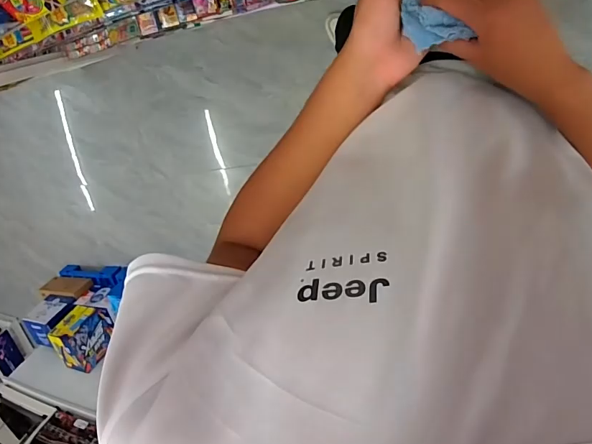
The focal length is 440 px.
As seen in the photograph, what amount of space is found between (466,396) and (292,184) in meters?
0.276

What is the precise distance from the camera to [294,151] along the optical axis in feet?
1.363

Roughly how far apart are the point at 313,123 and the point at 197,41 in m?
1.253

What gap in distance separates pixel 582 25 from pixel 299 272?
1.423m

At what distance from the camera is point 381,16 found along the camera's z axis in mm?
350

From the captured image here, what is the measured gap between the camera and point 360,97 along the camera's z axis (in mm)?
391

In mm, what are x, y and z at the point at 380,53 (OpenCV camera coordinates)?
(75, -149, 368)

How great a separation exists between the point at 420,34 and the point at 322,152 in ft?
0.464

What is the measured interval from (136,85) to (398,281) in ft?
5.714

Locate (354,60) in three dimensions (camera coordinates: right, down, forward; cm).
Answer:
(5.1, -14.4, 37.3)

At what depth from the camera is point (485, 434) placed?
0.164 meters

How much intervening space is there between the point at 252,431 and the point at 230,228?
10.52 inches

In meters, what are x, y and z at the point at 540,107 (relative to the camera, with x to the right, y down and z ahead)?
(0.216, -0.097, 0.339)

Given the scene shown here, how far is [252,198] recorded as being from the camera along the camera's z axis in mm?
433

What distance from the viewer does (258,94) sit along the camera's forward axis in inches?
60.05

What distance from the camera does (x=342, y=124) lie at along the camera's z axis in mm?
401

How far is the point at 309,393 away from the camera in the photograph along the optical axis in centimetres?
20.3

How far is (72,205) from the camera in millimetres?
2111
